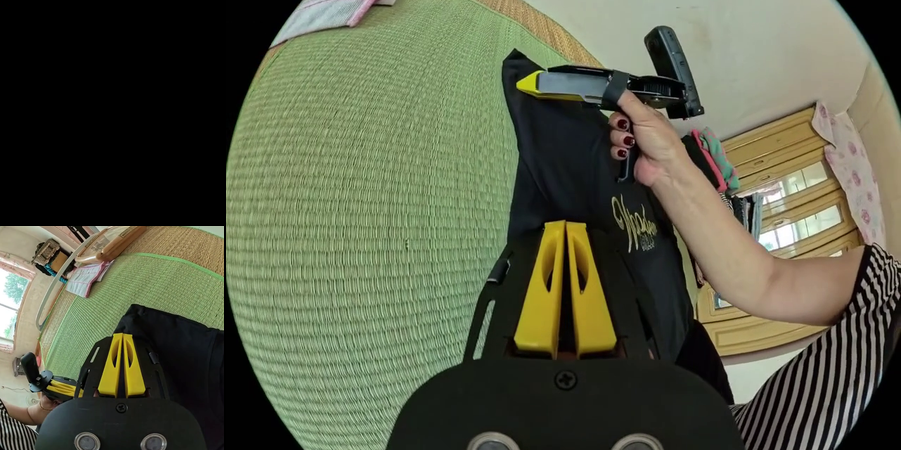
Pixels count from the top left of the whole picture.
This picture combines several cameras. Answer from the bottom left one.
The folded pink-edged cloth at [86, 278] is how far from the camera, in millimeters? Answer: 401mm.
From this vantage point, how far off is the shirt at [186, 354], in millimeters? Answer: 126mm.
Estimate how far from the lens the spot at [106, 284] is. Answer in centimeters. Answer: 32cm.
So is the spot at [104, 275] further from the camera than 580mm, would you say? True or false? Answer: False.
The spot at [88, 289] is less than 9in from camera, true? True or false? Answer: False.
